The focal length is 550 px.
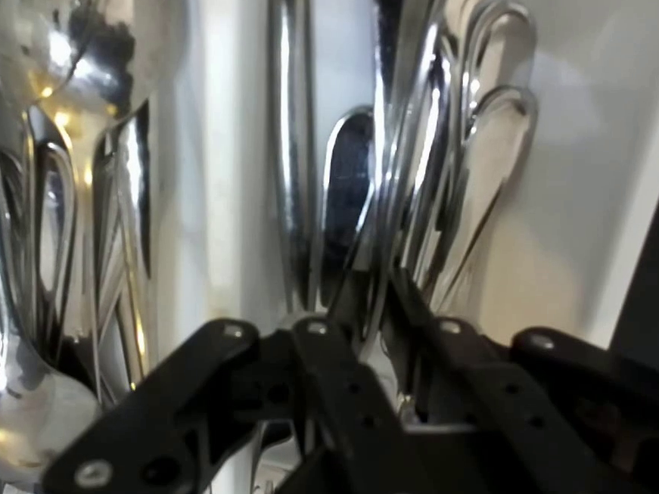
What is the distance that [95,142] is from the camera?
0.15 m

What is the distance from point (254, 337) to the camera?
12.1 cm

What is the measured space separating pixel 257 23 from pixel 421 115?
53 mm

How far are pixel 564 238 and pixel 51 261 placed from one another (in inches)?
5.79

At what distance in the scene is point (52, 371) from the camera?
169 millimetres

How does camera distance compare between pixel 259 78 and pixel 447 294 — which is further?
pixel 447 294

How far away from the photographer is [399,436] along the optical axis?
0.09 m

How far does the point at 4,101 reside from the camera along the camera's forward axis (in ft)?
0.47

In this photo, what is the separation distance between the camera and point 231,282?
13.3 cm

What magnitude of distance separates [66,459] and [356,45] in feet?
0.40

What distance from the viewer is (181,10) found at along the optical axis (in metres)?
0.14

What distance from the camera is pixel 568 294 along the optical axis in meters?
0.16

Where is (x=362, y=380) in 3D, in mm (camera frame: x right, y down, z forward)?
(6, 24, 100)

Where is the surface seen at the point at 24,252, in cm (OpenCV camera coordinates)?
(-9.2, 0.2, 15.9)

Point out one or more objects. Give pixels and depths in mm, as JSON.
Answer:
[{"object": "slim metal handle", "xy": [387, 217], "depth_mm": 167}]

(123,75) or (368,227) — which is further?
(368,227)

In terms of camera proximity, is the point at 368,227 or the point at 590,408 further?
the point at 368,227

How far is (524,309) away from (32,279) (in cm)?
15.0
